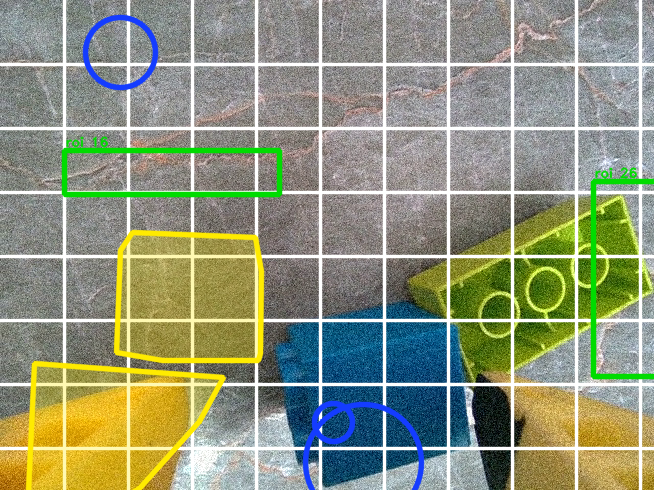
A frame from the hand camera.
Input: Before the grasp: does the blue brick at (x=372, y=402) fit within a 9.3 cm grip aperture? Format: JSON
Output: {"estimate": true}
